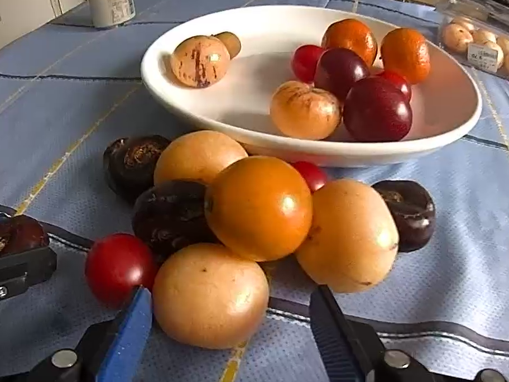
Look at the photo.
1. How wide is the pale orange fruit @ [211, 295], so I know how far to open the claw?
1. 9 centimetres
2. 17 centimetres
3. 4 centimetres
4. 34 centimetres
3
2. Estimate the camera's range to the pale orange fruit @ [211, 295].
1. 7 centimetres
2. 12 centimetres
2
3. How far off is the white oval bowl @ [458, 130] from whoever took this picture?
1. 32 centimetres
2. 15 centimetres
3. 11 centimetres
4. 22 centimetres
2
